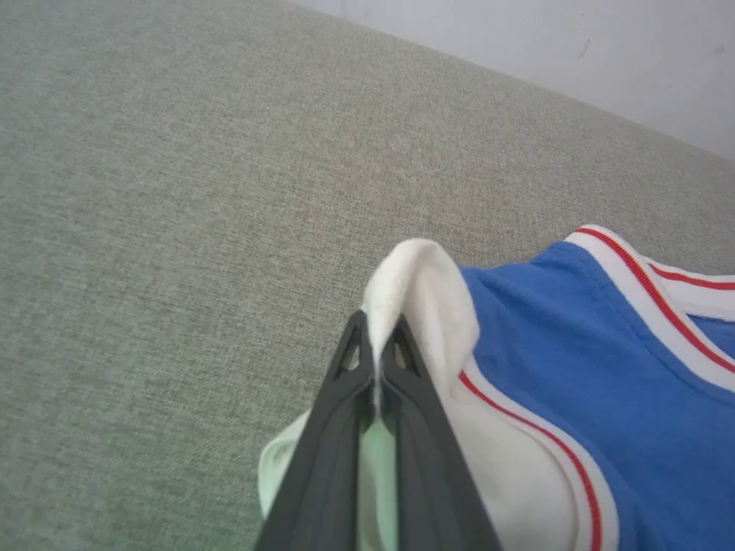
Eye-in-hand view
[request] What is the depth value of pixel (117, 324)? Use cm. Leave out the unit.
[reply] 12.3
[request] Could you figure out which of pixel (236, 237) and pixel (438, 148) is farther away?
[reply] pixel (438, 148)
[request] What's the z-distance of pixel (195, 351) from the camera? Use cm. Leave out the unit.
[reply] 12.2
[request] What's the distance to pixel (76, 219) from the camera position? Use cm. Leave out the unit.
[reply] 13.9
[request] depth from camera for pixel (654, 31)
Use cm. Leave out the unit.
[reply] 34.6
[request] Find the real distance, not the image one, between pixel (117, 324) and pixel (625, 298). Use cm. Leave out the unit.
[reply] 18.1
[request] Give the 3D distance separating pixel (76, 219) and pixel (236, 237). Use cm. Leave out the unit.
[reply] 5.6
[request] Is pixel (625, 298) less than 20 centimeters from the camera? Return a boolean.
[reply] True
